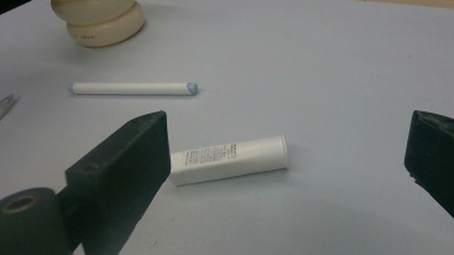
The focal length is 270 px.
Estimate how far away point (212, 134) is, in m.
0.236
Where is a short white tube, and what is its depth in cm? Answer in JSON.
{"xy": [228, 160], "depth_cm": 19.1}
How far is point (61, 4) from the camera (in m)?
0.321
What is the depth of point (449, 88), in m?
0.248
